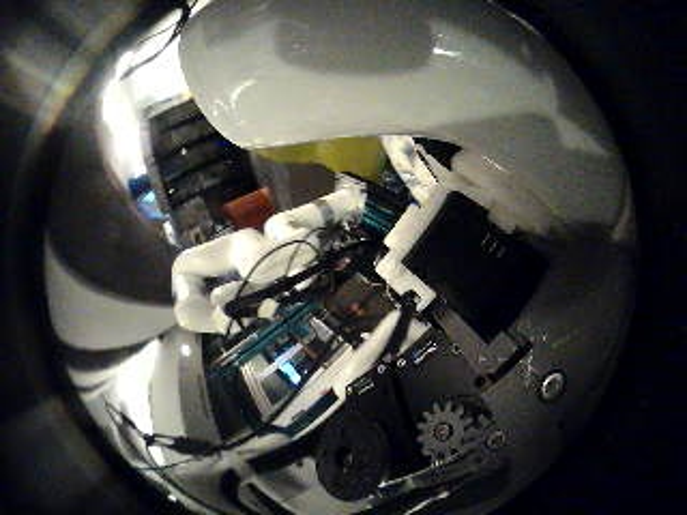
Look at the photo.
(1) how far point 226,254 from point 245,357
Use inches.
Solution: 16.8 inches.
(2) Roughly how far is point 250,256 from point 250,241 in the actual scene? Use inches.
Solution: 1.5 inches.
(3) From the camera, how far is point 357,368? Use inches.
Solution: 8.1 inches.
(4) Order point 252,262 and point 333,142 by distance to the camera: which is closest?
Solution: Point 252,262.
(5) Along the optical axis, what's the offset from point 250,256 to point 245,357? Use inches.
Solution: 6.9 inches.
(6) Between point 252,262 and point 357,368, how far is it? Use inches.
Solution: 10.6 inches.
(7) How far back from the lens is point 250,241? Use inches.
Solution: 12.7 inches.
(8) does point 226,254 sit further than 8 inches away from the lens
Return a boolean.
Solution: True
